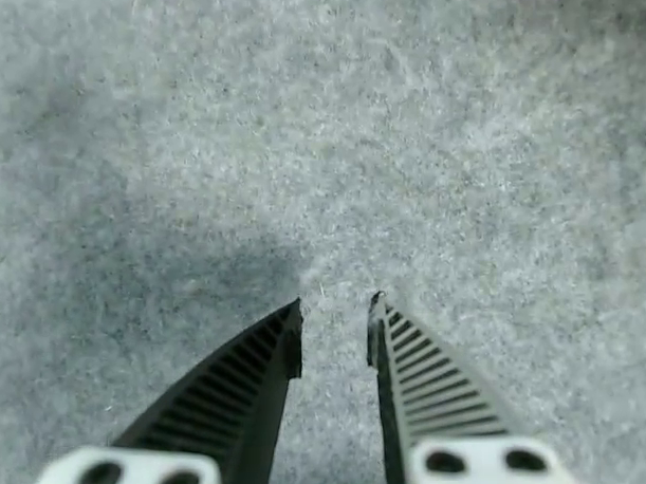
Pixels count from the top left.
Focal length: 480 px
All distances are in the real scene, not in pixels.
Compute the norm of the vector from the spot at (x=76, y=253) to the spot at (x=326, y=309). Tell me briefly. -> The distance is about 10.3 centimetres.
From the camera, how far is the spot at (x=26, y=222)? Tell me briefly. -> I'd say 19.5 centimetres.
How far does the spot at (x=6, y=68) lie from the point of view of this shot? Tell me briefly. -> 19.5 centimetres from the camera.
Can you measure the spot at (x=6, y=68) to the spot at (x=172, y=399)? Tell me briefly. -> About 17.5 centimetres, straight-line.
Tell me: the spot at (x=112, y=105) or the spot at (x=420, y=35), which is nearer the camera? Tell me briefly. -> The spot at (x=420, y=35), by the look of it.
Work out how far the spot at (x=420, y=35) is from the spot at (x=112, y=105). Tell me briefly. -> Around 11.7 centimetres, point to point.
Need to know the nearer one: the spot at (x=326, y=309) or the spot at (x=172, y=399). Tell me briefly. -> The spot at (x=172, y=399) is closer to the camera.
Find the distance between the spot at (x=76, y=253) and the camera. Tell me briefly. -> It's 19.1 centimetres away.
